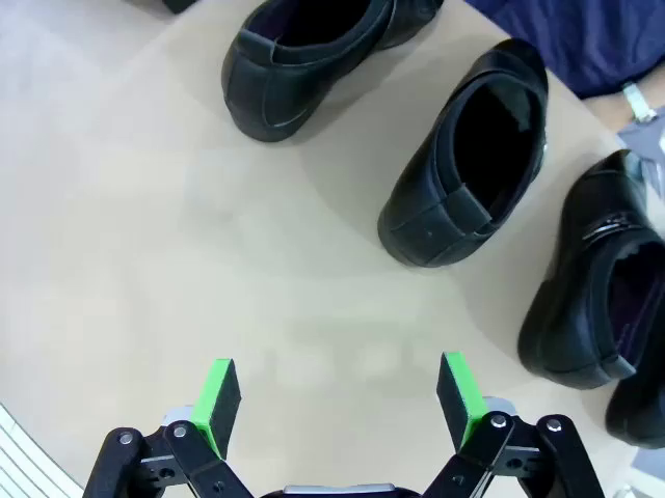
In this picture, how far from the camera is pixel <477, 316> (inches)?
Somewhere near 11 inches.
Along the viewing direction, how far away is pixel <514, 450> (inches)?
Roughly 3 inches from the viewpoint.
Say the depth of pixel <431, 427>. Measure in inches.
That's 10 inches.
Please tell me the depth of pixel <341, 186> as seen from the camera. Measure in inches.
Looks like 11 inches.
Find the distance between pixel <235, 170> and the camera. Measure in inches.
11 inches or so.
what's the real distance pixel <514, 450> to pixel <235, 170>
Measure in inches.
Best guess: 10 inches.
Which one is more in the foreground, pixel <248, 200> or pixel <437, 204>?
Pretty sure it's pixel <437, 204>.
